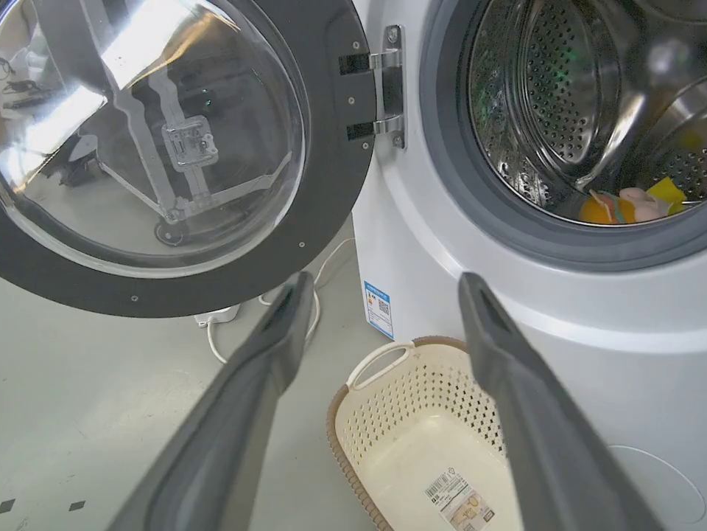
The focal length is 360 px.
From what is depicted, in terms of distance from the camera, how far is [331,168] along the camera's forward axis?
44.2 centimetres

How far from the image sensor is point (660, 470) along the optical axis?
359 mm

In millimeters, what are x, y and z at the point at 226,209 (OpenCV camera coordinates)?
(-138, -61, 402)

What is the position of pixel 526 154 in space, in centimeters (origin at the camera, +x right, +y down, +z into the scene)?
(34.1, -21.9, 68.6)

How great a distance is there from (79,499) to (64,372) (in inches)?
13.13

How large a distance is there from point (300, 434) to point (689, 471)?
511 millimetres

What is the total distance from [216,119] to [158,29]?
0.273 ft

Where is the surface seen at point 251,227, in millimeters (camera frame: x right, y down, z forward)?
(-113, -42, 409)

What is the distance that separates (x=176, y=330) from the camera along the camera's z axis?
33.94 inches

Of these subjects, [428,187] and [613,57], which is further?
[613,57]

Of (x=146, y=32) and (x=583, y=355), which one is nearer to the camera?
(x=146, y=32)

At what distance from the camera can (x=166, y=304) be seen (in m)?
0.455

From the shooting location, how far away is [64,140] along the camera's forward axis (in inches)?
12.91

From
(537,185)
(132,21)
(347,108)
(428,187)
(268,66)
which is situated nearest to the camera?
(132,21)

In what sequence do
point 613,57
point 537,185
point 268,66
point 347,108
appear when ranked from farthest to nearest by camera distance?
point 537,185 > point 613,57 > point 347,108 > point 268,66

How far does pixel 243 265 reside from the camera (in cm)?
46.5

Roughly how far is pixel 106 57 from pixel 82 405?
674 mm

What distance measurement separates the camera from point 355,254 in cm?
103.3

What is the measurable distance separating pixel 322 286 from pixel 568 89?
67.2 centimetres

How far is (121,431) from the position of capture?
65.1 centimetres

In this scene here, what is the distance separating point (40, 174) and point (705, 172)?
0.853 m

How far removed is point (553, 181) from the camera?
67.8 cm

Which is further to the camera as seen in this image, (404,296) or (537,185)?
(537,185)
